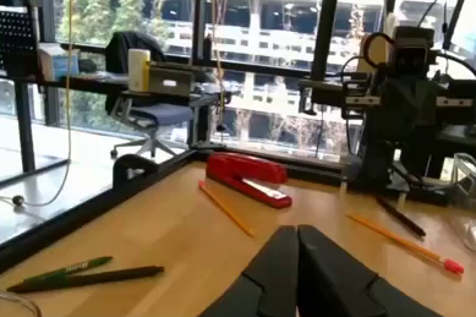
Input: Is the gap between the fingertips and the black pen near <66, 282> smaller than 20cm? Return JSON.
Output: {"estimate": false}
